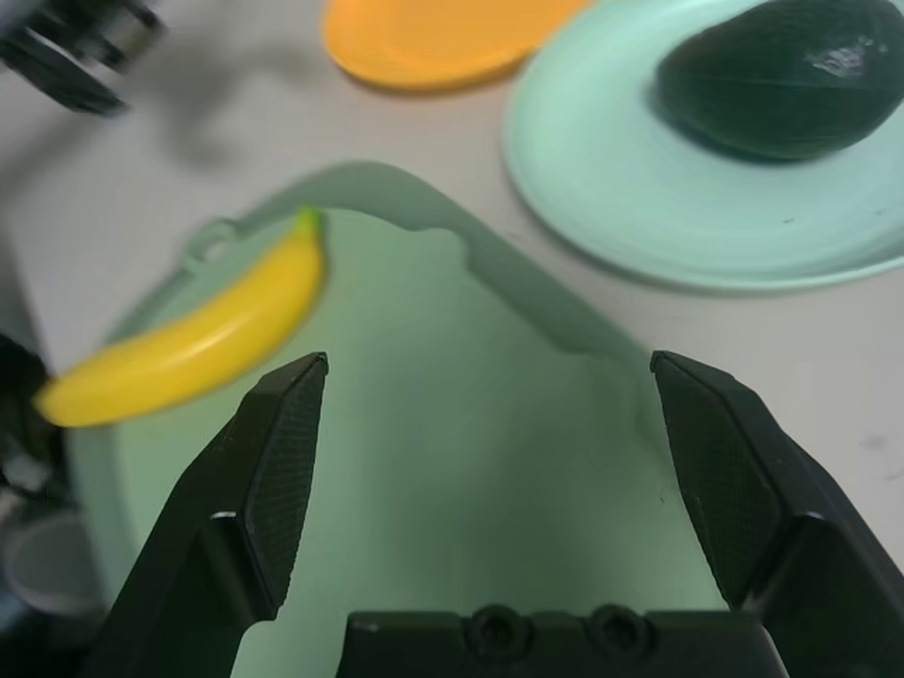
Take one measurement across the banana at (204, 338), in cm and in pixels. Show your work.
Real span ≈ 14.4 cm
Opposite edges: (75, 426), (324, 257)
Apparent span = √((324 − 75)² + (426 − 257)²) = 301 px
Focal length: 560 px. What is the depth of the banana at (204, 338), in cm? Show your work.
Distance from the camera = focal length × real span / apparent span = 560 × 14.4 / 301 = 26.8 cm
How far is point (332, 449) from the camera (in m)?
0.23
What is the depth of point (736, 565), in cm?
8.5
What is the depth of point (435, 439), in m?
0.21
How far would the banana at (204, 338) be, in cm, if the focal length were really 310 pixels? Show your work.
Distance from the camera = focal length × real span / apparent span = 310 × 14.4 / 301 = 14.8 cm
